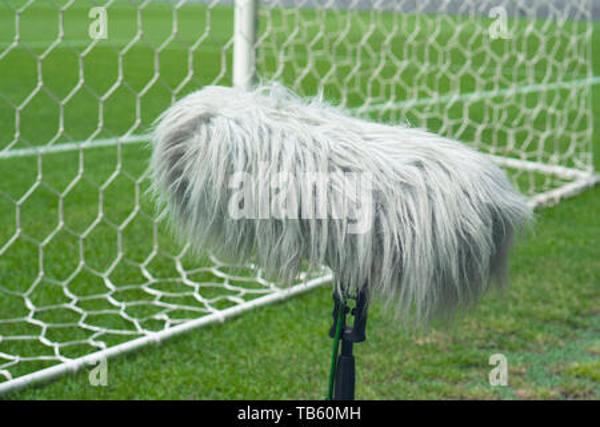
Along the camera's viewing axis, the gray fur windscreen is 125 cm out.
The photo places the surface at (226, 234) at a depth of 131 cm.
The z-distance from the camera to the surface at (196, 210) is 130 cm.
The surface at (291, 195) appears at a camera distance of 125 cm.
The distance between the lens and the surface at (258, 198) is 126 cm.
